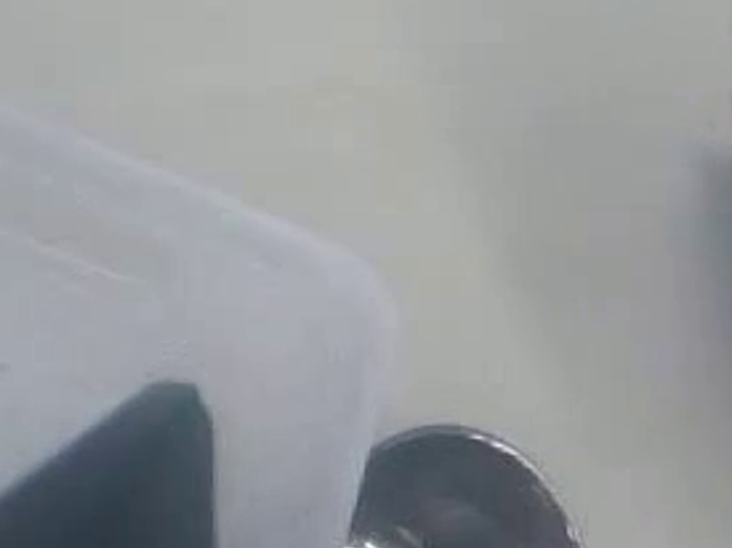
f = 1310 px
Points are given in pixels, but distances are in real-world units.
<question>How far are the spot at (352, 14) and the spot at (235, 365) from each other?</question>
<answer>around 5.8 inches</answer>
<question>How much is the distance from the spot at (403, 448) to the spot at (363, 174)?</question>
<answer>around 5.4 inches</answer>
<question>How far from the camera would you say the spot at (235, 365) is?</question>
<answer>around 13.6 inches</answer>
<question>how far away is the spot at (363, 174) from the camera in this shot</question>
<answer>around 16.4 inches</answer>
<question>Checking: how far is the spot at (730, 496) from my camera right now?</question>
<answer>around 16.8 inches</answer>
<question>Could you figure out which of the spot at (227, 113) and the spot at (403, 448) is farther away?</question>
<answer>the spot at (227, 113)</answer>
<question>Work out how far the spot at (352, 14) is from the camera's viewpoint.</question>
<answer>around 17.4 inches</answer>
